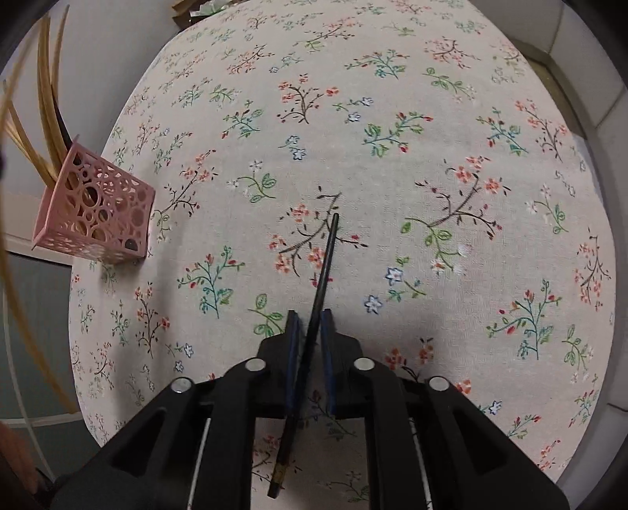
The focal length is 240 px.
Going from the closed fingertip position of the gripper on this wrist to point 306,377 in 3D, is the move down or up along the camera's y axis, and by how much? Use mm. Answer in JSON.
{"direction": "down", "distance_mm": 29}

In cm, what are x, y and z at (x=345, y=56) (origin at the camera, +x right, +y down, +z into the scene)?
(3.2, -17.7, 15.4)

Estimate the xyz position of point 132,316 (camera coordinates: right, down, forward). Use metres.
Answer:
(-0.158, 0.050, 0.170)

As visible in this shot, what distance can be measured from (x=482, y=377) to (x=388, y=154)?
5.54 inches

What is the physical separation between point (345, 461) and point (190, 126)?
0.29 meters

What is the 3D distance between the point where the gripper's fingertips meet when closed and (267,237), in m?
0.06

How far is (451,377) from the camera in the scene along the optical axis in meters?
0.10

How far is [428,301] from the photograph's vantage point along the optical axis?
113 millimetres

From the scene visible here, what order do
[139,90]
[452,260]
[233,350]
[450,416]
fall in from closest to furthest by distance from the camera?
1. [450,416]
2. [452,260]
3. [233,350]
4. [139,90]

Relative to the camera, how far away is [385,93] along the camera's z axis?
139 mm

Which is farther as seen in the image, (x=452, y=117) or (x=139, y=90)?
(x=139, y=90)

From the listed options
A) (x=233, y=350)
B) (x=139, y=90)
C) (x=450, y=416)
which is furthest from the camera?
(x=139, y=90)

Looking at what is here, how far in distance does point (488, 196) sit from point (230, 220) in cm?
16.5

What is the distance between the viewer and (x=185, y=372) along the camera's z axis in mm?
145

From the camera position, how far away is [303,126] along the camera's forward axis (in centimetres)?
15.2

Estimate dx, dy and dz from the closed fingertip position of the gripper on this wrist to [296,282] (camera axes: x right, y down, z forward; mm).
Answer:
(-8, -24, 5)

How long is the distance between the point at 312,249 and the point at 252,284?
0.04 metres

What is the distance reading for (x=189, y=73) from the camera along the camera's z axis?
21.4cm

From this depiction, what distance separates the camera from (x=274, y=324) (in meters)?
0.13

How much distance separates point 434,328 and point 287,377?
0.08m

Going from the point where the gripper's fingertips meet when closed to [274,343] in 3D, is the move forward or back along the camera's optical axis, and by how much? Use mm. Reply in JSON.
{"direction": "back", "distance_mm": 35}

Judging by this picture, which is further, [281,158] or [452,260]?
[281,158]

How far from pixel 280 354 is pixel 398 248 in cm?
8.0

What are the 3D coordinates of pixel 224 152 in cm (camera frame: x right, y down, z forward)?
(-6.7, -8.4, 16.8)

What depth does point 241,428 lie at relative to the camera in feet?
0.16

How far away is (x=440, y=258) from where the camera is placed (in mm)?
115

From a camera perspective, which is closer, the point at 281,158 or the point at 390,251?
the point at 390,251
